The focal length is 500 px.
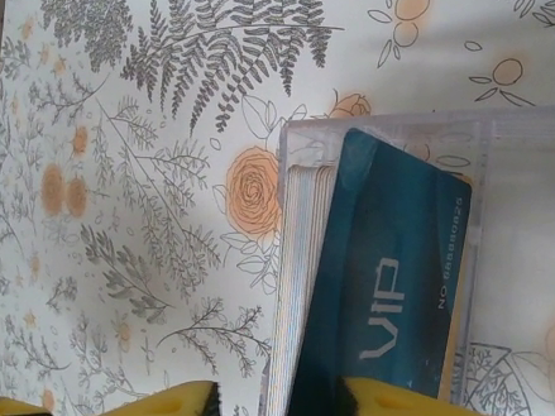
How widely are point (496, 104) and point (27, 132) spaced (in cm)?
37.1

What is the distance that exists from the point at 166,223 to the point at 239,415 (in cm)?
10.6

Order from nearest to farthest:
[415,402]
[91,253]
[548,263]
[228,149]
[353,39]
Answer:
[415,402]
[548,263]
[353,39]
[228,149]
[91,253]

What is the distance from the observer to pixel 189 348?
25.6 cm

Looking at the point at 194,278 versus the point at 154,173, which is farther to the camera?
the point at 154,173

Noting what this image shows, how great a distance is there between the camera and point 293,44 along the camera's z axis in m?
0.21

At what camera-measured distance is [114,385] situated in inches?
12.11

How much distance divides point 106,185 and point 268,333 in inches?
6.21

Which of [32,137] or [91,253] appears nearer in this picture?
[91,253]

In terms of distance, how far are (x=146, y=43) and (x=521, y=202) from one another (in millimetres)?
222

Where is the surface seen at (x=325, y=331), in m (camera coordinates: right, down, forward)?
(0.010, 0.025, 0.099)

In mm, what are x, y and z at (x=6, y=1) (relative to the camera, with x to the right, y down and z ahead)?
(-242, -184, 436)

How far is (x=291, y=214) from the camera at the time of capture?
8.16 inches

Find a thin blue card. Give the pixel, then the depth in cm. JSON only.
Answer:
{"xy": [395, 252], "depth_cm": 11.4}

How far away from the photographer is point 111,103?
30.9 cm

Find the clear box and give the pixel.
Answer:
[546,125]

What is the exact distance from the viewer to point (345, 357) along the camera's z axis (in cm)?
10.3

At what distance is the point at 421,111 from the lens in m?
0.17

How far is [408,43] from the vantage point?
17.2 cm
